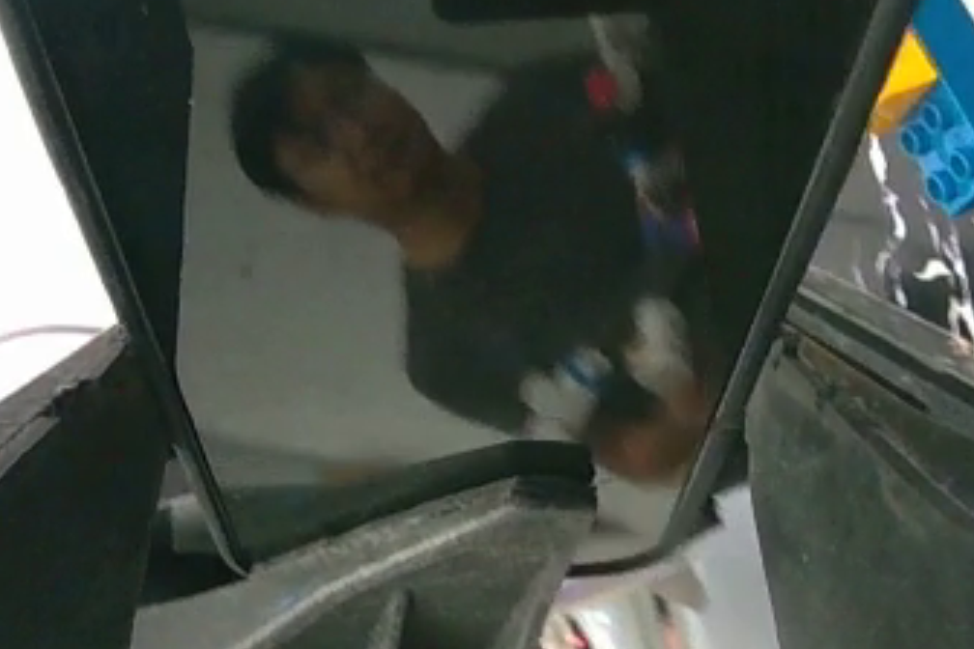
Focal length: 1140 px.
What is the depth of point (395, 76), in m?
0.093
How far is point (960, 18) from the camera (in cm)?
32.5
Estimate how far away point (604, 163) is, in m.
0.103
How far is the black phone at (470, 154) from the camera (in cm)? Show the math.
True size ≈ 7.0 cm
Opposite edges: (57, 157), (855, 152)
Apparent size = √((855 − 57)² + (157 − 152)²) = 798 px
Distance = focal length × true size ÷ apparent size = 1140 × 7.0 ÷ 798 = 10.0 cm
